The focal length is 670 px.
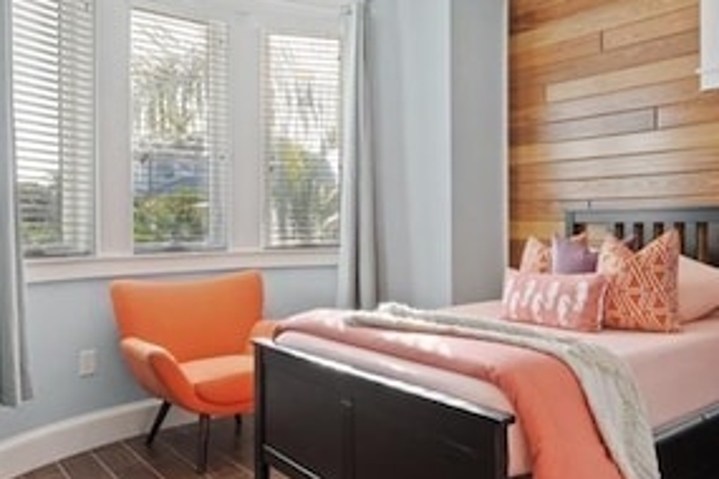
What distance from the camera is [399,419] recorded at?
7.10 ft

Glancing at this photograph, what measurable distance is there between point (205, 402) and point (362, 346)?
44.5 inches

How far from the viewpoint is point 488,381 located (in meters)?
1.96

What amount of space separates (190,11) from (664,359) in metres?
3.52

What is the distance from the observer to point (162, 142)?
173 inches

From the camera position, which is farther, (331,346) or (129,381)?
(129,381)

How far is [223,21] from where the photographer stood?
14.9 feet

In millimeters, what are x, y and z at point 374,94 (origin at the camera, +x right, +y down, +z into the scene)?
(149, -995, 4663)

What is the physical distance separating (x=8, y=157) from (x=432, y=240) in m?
2.33

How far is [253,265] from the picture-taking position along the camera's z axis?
4579 millimetres

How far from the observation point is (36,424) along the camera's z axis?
385cm

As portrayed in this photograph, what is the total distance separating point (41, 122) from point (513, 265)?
9.62 ft

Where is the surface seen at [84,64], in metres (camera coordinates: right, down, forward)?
(-1.42, -0.97, 4.10)

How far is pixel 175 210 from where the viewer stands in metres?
4.44

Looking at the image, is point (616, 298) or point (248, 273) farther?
point (248, 273)

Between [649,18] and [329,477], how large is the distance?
300 centimetres

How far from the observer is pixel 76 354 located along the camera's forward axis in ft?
13.2

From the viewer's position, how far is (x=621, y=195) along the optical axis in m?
3.85

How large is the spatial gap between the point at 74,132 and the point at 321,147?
1.44 m

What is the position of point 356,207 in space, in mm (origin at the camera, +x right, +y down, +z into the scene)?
(34, -212, 4520)

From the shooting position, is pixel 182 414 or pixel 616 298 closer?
pixel 616 298
